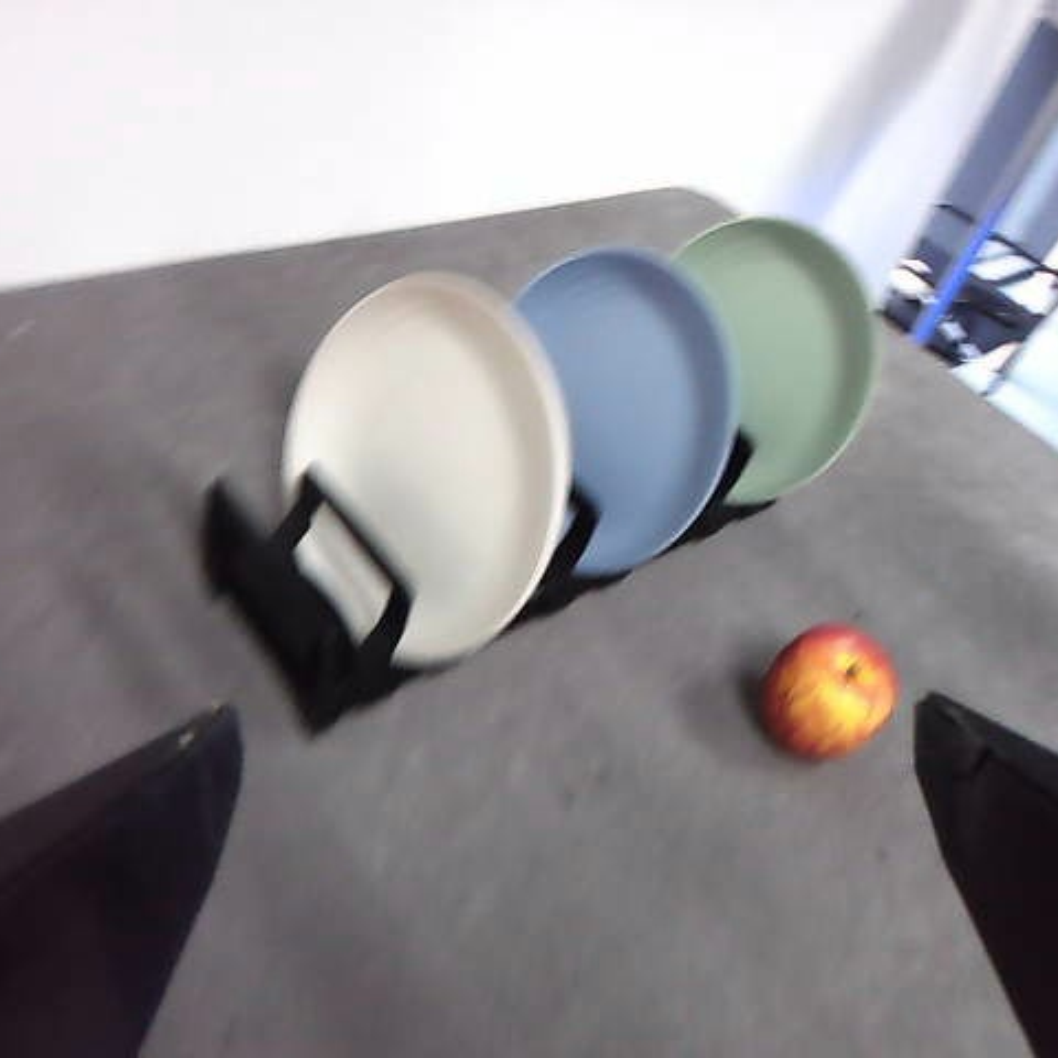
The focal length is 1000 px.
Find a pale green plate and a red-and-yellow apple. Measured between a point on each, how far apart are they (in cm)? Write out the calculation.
Pale green plate: pixel (785, 351), depth ≈ 71.2 cm
Red-and-yellow apple: pixel (827, 691), depth ≈ 57.0 cm
Offset across the image ≈ 21.9 cm
Depth offset = 71.2 - 57.0 = 14.2 cm
Distance = sqrt(offset across the image^2 + depth offset^2) = sqrt(21.9^2 + 14.2^2) = 26.1 cm
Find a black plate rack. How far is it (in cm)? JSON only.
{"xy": [289, 591], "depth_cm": 50.7}
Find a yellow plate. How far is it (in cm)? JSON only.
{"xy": [428, 461], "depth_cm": 57.1}
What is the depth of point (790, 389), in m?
0.710
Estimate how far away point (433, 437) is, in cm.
56.9
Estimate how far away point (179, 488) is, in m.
0.624
